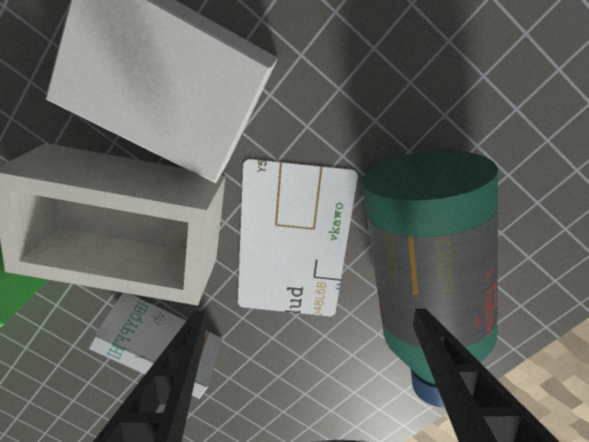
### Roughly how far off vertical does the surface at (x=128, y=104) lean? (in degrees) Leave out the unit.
90

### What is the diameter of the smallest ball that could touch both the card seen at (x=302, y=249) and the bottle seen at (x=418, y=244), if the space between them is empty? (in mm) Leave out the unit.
11

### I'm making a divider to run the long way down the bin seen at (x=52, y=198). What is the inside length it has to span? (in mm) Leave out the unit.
72

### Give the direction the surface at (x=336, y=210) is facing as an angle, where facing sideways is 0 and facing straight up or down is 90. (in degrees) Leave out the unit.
90

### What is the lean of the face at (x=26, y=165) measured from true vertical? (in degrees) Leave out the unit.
0

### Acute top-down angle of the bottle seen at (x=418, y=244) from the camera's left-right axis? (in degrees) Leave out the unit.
79

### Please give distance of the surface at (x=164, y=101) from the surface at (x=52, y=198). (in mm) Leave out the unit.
87

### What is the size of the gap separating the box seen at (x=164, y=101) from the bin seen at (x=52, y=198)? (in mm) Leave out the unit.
8

